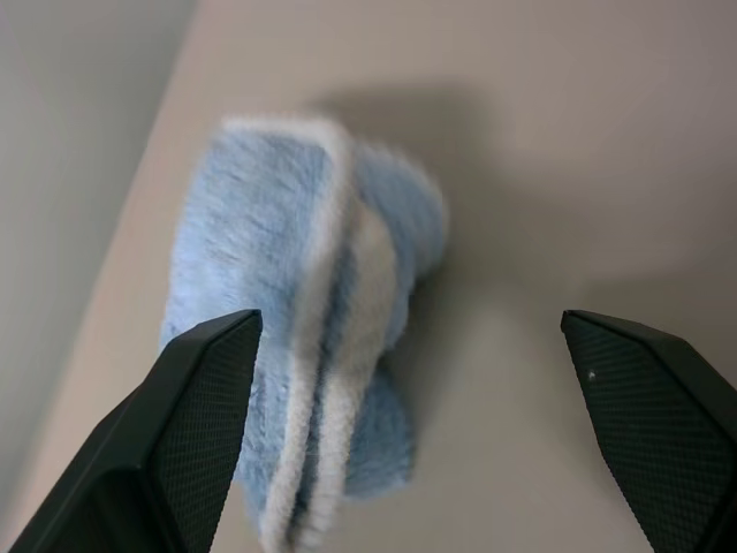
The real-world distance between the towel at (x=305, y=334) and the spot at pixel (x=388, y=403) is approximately 44mm.
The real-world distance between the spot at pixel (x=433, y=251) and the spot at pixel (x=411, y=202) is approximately 20mm.
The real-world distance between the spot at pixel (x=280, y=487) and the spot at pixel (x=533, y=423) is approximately 59mm.
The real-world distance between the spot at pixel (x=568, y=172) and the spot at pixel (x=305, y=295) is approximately 69mm.
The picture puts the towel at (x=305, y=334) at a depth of 97mm.
